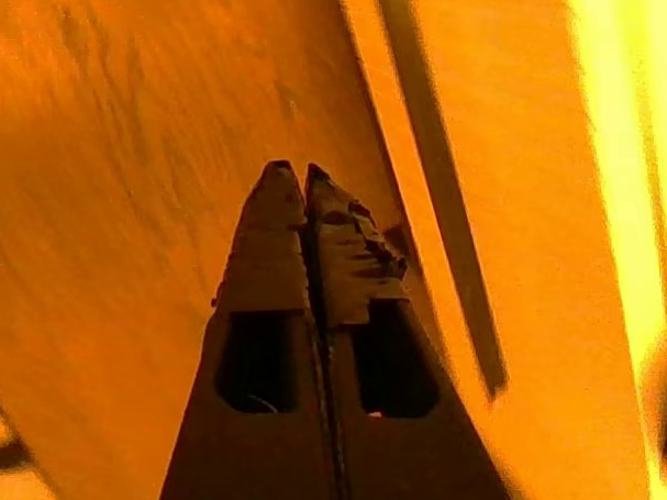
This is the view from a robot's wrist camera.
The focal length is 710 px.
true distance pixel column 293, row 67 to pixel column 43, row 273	30.6 cm.
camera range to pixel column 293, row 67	64.8 cm.
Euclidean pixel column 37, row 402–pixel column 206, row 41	39.3 cm.
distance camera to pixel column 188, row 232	67.4 cm.
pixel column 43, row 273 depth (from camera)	64.5 cm.
